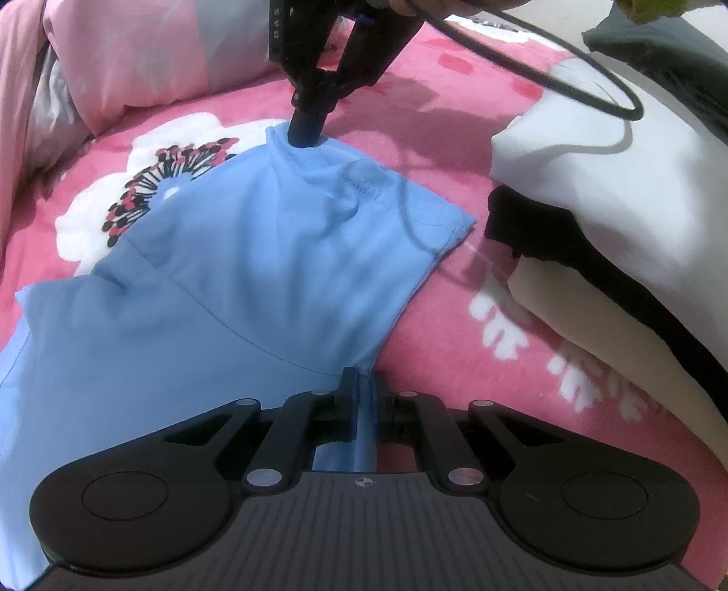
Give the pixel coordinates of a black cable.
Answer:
(569,87)

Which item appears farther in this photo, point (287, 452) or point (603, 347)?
point (603, 347)

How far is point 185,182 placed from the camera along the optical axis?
22.0 centimetres

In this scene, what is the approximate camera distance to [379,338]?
15.9 cm

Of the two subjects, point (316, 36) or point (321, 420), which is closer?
point (321, 420)

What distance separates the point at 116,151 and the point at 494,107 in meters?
0.379

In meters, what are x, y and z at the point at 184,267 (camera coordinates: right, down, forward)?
(-0.110, -0.017, 0.181)

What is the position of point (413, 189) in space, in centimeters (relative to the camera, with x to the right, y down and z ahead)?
(3.0, -6.8, 20.6)

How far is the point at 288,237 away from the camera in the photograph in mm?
188

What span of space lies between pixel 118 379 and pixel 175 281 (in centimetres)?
6.9

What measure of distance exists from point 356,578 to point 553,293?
151 millimetres

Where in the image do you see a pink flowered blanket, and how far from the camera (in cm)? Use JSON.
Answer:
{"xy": [437, 346], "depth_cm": 15.8}

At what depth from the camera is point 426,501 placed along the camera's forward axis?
54mm

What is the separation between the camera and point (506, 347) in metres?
0.156

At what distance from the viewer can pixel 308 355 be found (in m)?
0.156

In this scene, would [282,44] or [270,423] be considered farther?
[282,44]

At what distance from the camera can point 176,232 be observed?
19.2 centimetres

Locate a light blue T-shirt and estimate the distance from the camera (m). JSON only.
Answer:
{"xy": [237, 282], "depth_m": 0.175}

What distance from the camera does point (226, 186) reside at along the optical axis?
21.1cm

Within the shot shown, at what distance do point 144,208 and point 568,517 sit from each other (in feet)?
0.951
